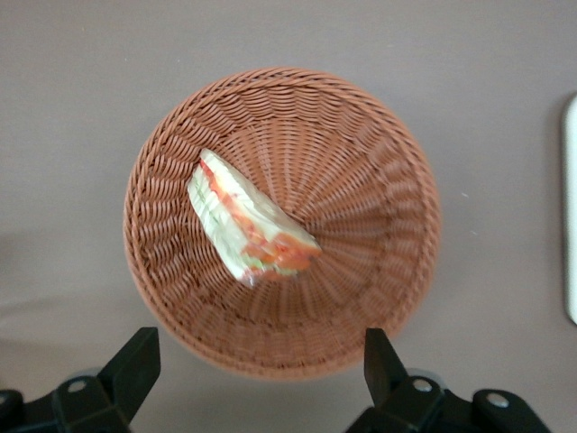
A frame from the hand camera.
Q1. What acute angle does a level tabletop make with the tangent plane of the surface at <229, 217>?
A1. 52°

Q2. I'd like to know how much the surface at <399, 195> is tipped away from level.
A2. 57°

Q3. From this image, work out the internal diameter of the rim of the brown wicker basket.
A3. 0.274 m

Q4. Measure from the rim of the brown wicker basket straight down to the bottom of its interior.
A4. 0.046 m

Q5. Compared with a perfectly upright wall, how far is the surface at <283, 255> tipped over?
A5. 29°

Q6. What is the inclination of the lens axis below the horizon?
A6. 82°

